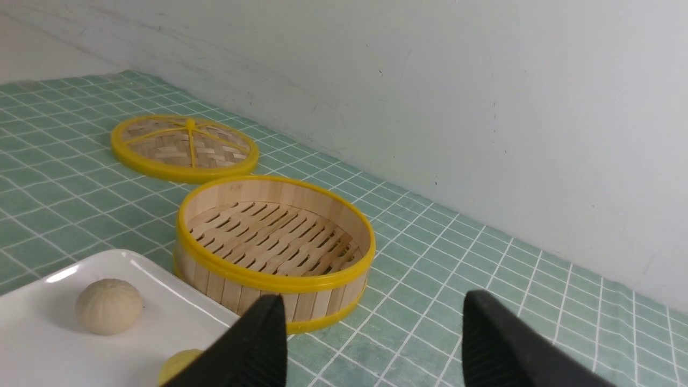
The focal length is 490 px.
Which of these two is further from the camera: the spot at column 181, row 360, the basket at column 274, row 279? Probably the basket at column 274, row 279.
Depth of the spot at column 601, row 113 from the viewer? Roughly 0.699 m.
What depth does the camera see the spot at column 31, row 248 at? It's roughly 0.517 m from the lens.
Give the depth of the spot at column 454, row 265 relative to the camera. Estimated at 0.698 m.
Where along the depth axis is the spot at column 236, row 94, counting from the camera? Its depth is about 1.011 m.
